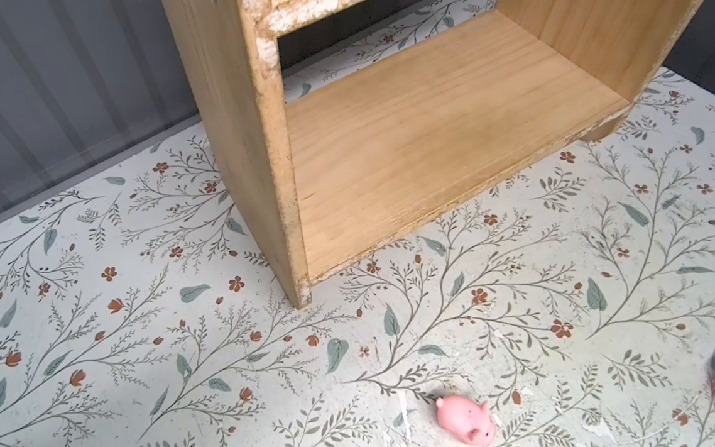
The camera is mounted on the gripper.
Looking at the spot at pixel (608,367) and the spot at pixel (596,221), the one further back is the spot at pixel (596,221).
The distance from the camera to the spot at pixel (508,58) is 523 mm.
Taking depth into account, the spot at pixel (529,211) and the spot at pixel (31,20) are 547 mm apart.
